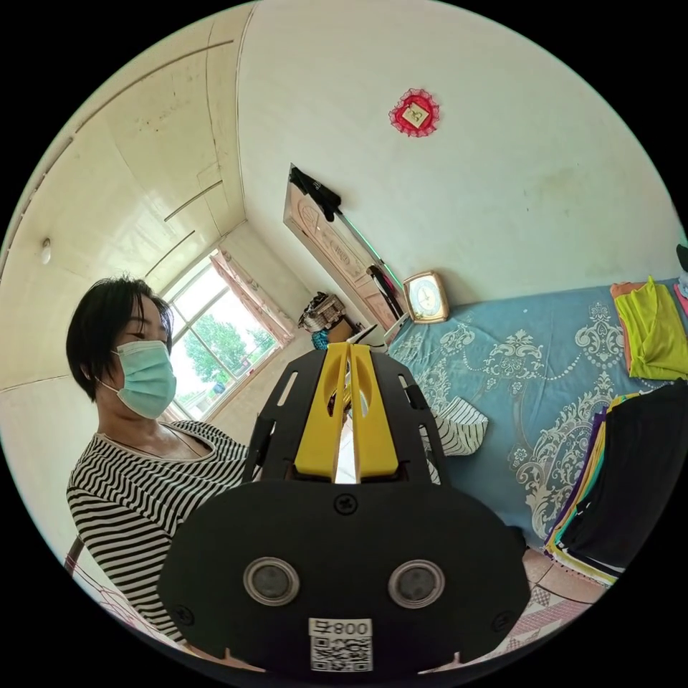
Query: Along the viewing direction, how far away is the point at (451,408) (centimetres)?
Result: 76.1
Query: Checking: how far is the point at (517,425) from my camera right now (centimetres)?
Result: 49.1
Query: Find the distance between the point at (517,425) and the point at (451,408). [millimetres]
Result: 295
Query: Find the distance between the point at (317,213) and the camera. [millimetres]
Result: 1805
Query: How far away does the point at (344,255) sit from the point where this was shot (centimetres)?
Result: 209.6
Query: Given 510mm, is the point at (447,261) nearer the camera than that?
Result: no
